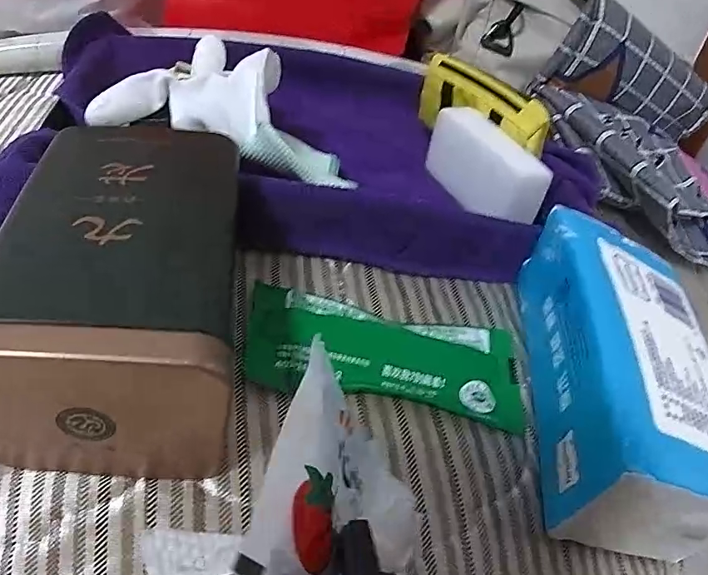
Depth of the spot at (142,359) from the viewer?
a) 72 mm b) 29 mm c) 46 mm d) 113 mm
d
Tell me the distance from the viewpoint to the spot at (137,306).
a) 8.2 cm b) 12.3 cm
b
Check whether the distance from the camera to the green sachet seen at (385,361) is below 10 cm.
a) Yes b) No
b
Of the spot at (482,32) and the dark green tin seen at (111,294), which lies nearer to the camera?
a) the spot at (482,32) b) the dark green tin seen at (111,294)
b
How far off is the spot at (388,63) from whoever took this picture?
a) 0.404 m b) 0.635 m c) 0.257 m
a
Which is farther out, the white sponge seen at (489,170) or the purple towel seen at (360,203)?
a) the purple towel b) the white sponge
b
